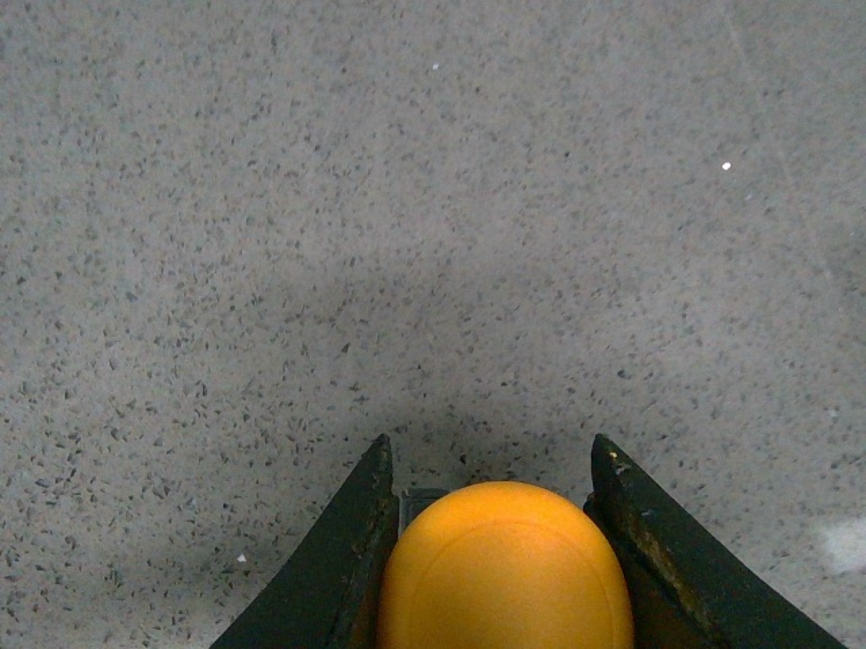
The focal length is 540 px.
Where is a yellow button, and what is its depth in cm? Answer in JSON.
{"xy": [504, 567], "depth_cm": 7.5}
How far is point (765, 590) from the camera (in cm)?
6.4
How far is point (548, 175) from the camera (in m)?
0.212
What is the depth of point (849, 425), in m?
0.199
